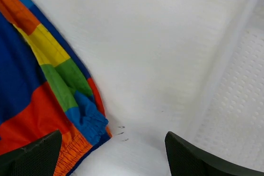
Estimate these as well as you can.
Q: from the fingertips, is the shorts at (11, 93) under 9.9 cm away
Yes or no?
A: no
